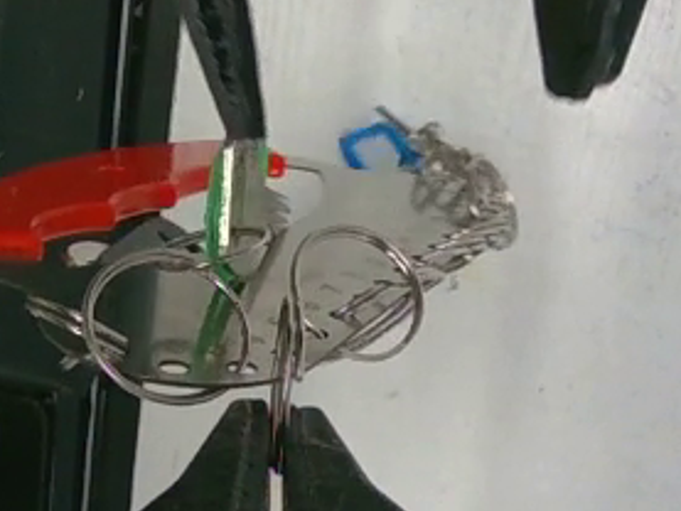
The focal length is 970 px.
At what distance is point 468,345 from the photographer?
0.35 meters

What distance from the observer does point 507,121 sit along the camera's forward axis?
0.33m

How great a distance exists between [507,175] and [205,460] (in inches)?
9.34

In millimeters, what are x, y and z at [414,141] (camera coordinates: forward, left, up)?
(333, -25, 39)

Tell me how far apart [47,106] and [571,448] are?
22.6 cm

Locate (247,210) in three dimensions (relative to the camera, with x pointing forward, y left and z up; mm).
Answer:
(158, 15, 7)

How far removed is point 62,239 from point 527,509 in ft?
0.80

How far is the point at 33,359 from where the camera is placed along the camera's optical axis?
36.9cm

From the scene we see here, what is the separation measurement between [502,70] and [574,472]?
148 mm

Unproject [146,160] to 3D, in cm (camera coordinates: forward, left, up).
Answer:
(20.5, 4.1, 2.0)

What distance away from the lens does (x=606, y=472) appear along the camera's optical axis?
1.165 ft

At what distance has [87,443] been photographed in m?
0.38

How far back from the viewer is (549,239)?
338 mm

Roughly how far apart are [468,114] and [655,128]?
61 mm

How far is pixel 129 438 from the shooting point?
0.38 m

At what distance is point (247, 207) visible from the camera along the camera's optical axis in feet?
0.52

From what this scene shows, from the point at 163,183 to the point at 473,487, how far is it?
216mm

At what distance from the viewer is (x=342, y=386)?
0.36 metres
